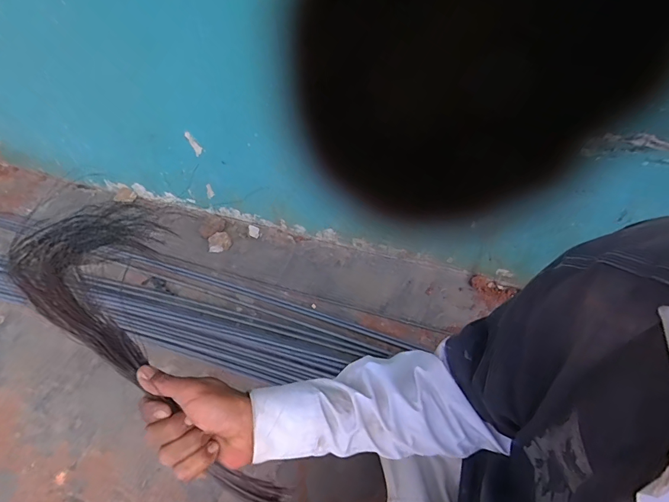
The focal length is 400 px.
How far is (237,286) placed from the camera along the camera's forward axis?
43.84 inches

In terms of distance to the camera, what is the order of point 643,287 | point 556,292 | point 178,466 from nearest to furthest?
point 643,287, point 556,292, point 178,466

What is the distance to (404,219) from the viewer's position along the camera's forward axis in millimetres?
1014

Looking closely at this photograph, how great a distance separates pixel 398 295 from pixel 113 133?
92.5 centimetres

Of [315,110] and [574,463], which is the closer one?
[574,463]

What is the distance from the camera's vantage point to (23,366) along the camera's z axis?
3.337 ft

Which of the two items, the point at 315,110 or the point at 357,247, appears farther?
the point at 357,247

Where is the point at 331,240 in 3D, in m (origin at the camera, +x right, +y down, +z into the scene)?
(-0.008, -0.031, 1.179)

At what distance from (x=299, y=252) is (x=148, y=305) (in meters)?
0.441

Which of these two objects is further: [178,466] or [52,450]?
[52,450]

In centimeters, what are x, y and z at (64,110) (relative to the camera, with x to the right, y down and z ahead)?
(-77.4, -40.3, 113.5)

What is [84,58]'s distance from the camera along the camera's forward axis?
3.118 ft

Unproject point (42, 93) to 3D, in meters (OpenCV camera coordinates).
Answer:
(-0.817, -0.442, 1.110)

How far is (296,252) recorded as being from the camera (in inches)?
46.13

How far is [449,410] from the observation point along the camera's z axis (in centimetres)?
41.3

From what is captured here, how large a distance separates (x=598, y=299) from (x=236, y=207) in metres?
1.077

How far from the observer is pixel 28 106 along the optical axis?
118.2cm

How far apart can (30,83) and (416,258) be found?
1.175m

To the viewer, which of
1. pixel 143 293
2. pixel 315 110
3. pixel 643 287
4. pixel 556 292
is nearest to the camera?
pixel 643 287

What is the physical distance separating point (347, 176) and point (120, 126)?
65.5cm

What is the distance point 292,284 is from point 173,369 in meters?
0.377

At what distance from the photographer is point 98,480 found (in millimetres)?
856

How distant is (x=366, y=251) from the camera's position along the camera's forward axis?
3.776ft
